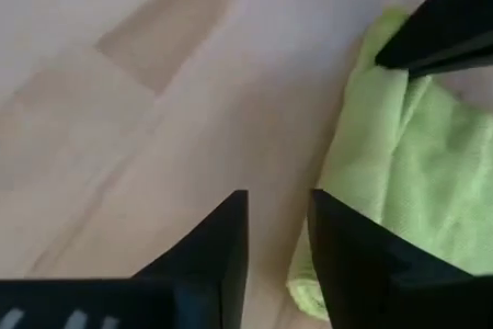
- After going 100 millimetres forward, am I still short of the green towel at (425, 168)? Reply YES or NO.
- NO
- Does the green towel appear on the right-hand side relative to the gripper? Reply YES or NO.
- YES
